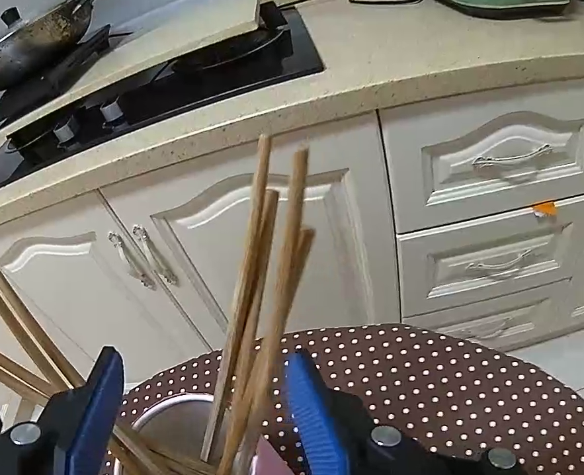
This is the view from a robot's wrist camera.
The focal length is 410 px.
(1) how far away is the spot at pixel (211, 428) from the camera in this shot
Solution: about 19.1 centimetres
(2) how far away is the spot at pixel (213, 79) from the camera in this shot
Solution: about 57.9 centimetres
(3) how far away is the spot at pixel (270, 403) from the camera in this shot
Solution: about 29.6 centimetres
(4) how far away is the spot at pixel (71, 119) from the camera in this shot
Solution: about 56.9 centimetres
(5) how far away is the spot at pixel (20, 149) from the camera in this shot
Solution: about 67.8 centimetres
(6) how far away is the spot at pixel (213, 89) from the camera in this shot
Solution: about 55.2 centimetres
